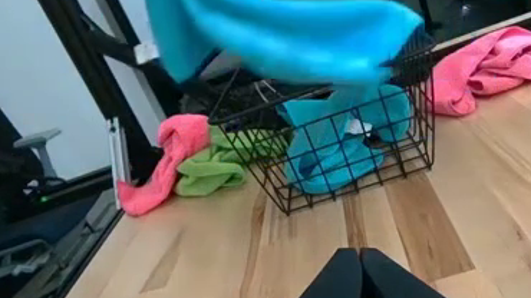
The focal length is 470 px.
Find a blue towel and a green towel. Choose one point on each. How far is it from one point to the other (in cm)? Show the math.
Blue towel: pixel (330, 156), depth ≈ 47.7 cm
Green towel: pixel (213, 171), depth ≈ 61.0 cm
Difference across the image ≈ 15.0 cm
Depth difference = 61.0 − 47.7 = 13.3 cm
Total distance = √(difference across the image² + depth difference²) = √(15.0² + 13.3²) = 20.0 cm
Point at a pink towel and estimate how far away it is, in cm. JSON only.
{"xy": [513, 56], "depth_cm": 59.5}
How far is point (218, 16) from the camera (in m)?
0.41
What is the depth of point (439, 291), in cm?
32.3
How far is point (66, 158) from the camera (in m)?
3.00
